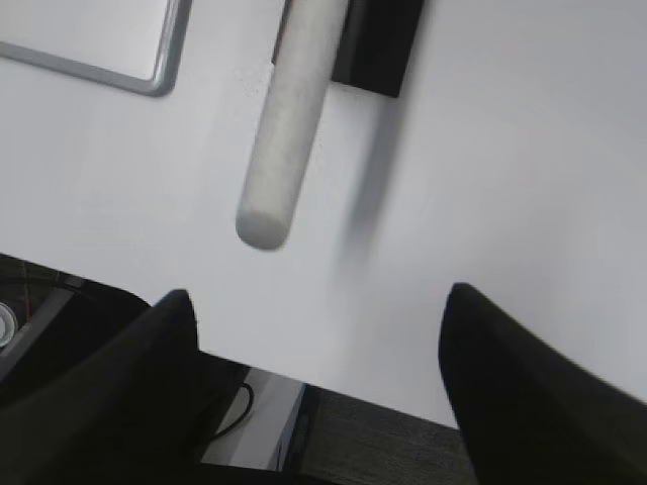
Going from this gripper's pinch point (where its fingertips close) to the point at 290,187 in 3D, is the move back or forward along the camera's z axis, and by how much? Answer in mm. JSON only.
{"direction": "forward", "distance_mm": 41}

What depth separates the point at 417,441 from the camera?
47.23 inches

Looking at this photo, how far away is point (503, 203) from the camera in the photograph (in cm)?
30.1

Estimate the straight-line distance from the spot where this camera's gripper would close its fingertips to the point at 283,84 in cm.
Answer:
8.1

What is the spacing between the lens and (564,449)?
0.067 metres

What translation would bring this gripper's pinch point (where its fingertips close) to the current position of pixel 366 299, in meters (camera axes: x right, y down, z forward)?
(0.027, 0.022, 0.192)

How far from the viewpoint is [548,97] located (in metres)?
0.293

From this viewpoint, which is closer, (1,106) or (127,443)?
(127,443)

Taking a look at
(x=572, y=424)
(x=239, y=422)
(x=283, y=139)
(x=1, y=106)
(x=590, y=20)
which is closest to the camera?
(x=572, y=424)

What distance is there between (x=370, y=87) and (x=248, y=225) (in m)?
0.165

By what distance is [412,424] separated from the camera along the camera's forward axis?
47.00 inches

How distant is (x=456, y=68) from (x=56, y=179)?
0.256 m

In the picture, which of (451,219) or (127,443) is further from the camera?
(451,219)

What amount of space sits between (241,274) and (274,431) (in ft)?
1.498

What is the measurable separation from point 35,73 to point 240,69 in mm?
127

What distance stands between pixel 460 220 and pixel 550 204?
2.10 inches

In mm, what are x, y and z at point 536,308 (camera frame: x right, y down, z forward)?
(130, 52, 307)

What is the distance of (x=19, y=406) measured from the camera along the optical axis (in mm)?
73

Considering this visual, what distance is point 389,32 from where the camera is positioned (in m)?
0.292

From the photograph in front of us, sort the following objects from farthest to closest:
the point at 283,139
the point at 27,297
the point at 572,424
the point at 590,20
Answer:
the point at 27,297
the point at 590,20
the point at 283,139
the point at 572,424

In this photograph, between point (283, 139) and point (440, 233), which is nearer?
point (283, 139)

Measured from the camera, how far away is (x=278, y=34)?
0.293m

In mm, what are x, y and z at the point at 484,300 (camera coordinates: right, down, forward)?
(35, 17, 109)

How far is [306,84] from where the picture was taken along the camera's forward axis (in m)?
0.159

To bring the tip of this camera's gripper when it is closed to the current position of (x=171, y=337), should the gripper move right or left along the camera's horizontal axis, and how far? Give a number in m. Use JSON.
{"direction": "left", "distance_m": 0.030}

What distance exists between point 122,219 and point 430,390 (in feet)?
0.732

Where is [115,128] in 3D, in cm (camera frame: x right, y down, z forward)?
(-13.0, -5.9, 31.0)
